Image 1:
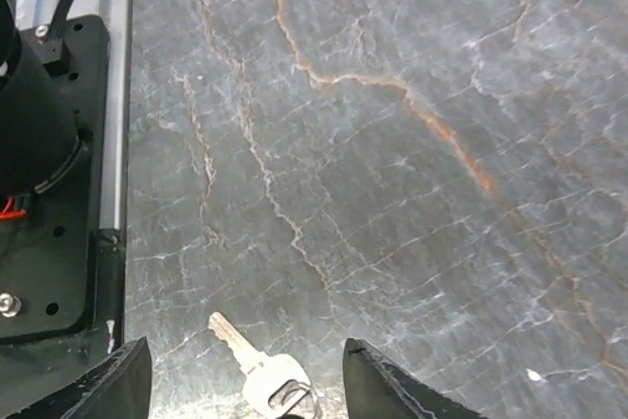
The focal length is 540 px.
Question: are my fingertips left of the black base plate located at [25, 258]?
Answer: nope

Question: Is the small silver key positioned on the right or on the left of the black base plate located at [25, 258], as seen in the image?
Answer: right

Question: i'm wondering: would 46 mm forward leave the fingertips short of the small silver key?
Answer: nope

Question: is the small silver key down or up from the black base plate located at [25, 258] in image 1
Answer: down

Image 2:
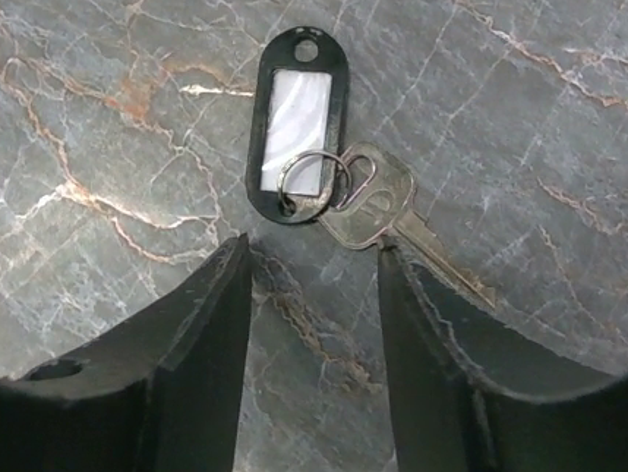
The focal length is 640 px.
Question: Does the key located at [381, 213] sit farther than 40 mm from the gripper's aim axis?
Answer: nope

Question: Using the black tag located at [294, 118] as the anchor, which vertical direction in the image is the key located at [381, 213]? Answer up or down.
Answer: down

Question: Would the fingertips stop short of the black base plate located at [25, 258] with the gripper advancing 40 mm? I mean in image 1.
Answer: yep

